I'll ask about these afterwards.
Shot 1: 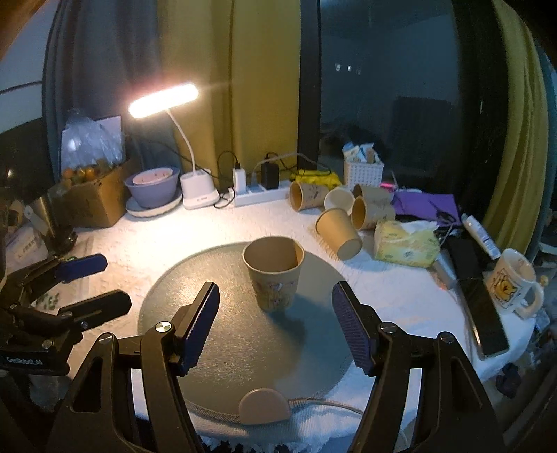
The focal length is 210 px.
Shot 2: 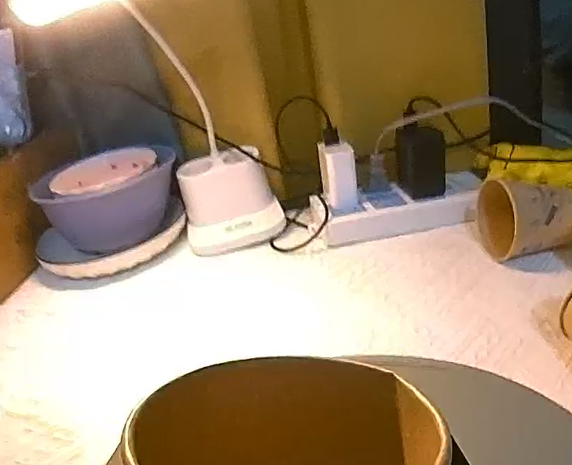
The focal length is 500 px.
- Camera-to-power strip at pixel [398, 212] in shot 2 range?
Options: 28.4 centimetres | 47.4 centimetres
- 47.4 centimetres
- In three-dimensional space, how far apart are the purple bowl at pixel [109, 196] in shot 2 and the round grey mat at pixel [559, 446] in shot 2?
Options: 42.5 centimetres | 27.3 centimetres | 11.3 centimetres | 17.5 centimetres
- 42.5 centimetres
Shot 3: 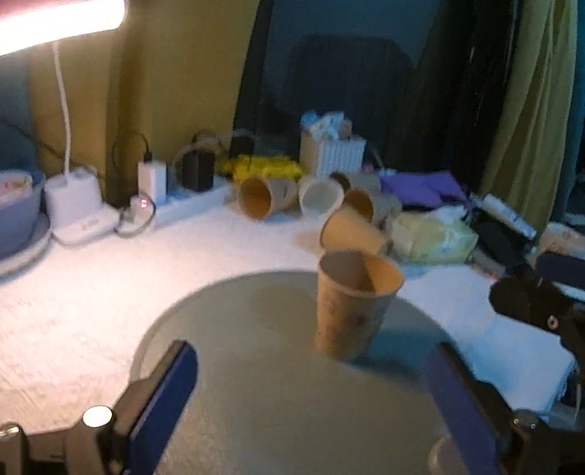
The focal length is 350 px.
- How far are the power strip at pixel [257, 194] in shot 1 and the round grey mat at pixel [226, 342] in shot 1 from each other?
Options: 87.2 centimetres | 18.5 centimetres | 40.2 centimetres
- 40.2 centimetres
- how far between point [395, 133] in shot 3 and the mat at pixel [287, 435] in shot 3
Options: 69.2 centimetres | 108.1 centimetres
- 108.1 centimetres
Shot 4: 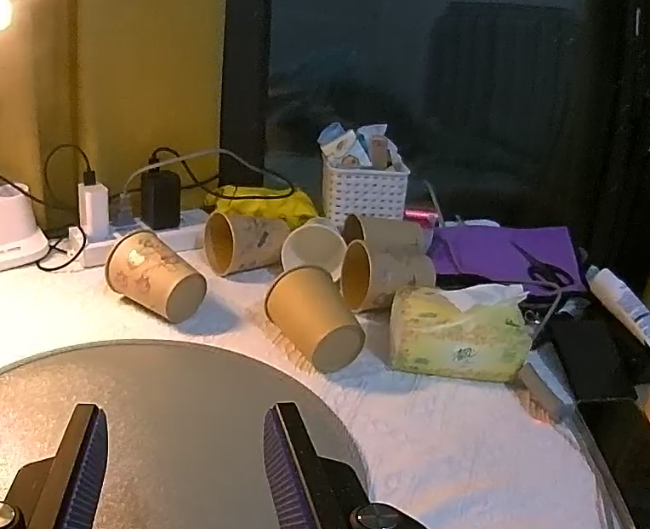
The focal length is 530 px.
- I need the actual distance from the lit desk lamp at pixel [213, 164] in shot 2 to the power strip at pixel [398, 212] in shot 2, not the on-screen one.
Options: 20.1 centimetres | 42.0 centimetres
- 20.1 centimetres
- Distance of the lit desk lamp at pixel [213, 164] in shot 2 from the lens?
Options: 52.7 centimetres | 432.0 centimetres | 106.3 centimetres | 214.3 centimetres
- 52.7 centimetres
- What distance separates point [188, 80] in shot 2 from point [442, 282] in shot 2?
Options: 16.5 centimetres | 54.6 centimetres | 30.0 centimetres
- 30.0 centimetres
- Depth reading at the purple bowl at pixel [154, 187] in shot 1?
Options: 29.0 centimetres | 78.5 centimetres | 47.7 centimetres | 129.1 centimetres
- 47.7 centimetres
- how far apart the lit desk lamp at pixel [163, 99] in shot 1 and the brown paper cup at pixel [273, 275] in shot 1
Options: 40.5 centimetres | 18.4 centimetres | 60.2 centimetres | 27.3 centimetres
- 40.5 centimetres
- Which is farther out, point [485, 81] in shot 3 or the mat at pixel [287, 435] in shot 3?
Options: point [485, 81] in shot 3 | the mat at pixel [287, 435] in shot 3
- point [485, 81] in shot 3
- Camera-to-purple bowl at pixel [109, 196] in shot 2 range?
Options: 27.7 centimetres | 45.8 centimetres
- 45.8 centimetres
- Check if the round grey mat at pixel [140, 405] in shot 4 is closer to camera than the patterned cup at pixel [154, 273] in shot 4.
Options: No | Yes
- Yes
